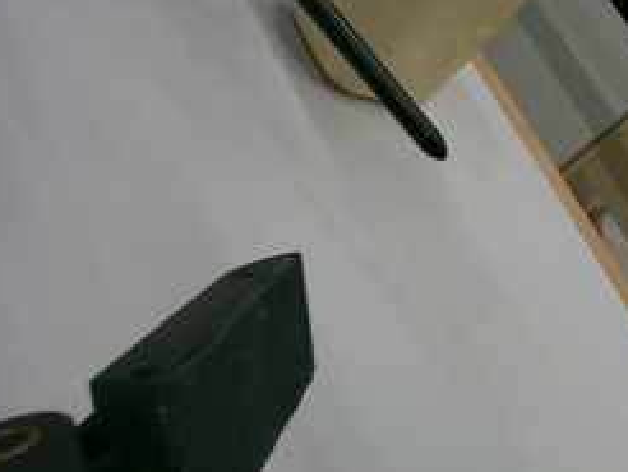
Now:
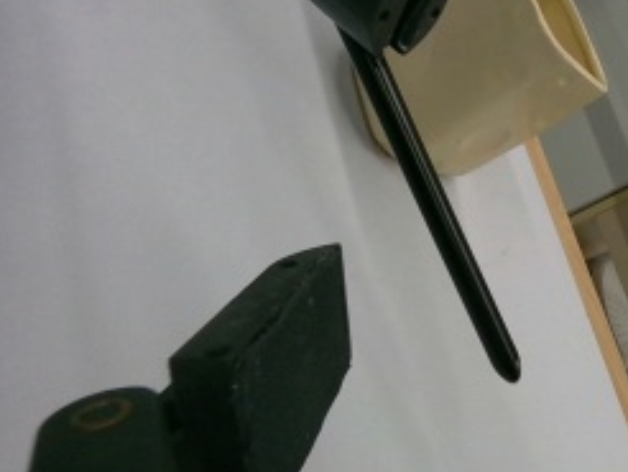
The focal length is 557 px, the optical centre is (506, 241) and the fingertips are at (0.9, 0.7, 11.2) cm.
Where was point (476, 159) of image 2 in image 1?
[431, 80]
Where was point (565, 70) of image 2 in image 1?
out of view
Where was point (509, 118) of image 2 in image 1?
[450, 28]
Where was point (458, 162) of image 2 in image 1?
[415, 85]
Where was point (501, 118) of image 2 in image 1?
[442, 29]
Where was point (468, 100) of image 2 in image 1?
[405, 12]
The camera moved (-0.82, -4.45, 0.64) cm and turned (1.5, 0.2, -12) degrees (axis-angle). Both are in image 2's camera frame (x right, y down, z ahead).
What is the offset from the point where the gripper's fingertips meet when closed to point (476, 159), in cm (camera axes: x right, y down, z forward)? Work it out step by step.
Same point in image 1: (431, 80)
Lens distortion: small
With the camera's turn undone = (431, 80) rotated by (-1.5, -0.2, 12) degrees = (463, 83)
Disparity in y = 83 - 159 = -76 px
Pixels from centre = 83 - 241 = -158 px
Depth = (focal length * move down - pixels from centre * move ahead) / disparity = (557 * (-4.45) - (-158) * 0.64) / (-76) = (-2478.65 - (-101.12)) / (-76) = -2377.53 / (-76) = 31.3 cm
Right of the camera = (x - centre x) * depth / focal length = (476 - 506) * 31.3 / 557 = -1.7 cm
Down from the camera = (y - centre y) * depth / focal length = (159 - 241) * 31.3 / 557 = -4.6 cm
From the fingertips = (right, down, depth) - fingertips = (-1.7, -4.6, 31.3) - (0.9, 0.7, 11.2) = (-2.6, -5.3, 20.1) cm
Between the fingers? no
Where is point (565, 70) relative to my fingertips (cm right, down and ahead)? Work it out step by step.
Same point in image 1: out of view, so can't triangulate
Estimated depth ~ 25.6 cm
Right of the camera = (x - centre x) * depth / focal length = (565 - 506) * 25.6 / 557 = 2.7 cm
Down from the camera = (y - centre y) * depth / focal length = (70 - 241) * 25.6 / 557 = -7.9 cm
From the fingertips = (right, down, depth) - fingertips = (2.7, -7.9, 25.6) - (0.9, 0.7, 11.2) = (1.8, -8.6, 14.4) cm
Between the fingers? no
